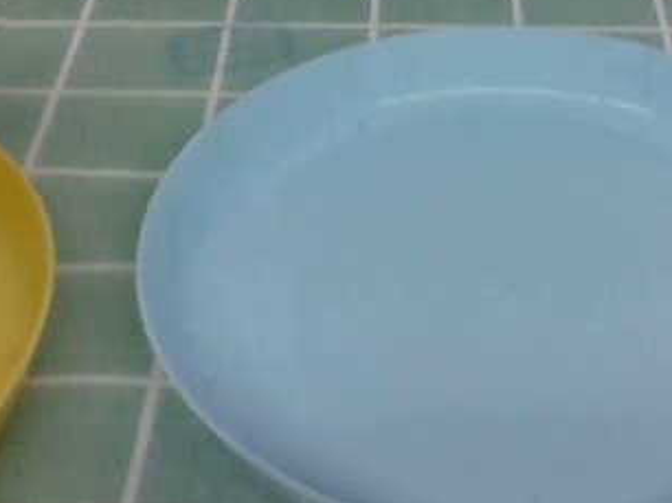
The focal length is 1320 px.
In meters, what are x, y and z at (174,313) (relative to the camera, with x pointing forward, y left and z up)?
(0.325, 0.039, -0.015)

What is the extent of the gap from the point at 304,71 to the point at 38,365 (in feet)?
0.39

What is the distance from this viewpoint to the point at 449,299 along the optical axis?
0.34m

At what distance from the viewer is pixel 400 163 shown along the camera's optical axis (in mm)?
375

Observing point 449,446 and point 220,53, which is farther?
point 220,53

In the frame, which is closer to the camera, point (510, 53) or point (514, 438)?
point (514, 438)

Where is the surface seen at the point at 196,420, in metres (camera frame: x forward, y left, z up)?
(0.313, 0.032, -0.040)

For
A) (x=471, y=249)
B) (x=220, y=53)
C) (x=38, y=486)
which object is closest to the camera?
(x=38, y=486)

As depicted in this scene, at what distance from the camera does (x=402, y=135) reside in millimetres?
383

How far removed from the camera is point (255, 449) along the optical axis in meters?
0.30

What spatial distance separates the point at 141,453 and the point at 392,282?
0.08 m

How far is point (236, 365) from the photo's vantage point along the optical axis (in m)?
0.32

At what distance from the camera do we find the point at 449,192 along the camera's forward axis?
0.37m

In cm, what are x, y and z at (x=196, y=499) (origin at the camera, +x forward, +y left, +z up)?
(29.7, 3.1, -5.5)

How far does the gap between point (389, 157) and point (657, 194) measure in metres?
0.08

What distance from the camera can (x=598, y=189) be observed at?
1.199 ft

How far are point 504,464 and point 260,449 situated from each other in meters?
0.06

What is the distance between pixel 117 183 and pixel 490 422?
131 mm

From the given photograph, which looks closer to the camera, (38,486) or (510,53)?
(38,486)

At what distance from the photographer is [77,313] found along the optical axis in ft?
1.11

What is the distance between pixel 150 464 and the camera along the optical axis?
304 mm

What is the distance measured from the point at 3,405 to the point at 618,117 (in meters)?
0.19

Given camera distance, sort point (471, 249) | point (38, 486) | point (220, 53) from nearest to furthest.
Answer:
point (38, 486) → point (471, 249) → point (220, 53)
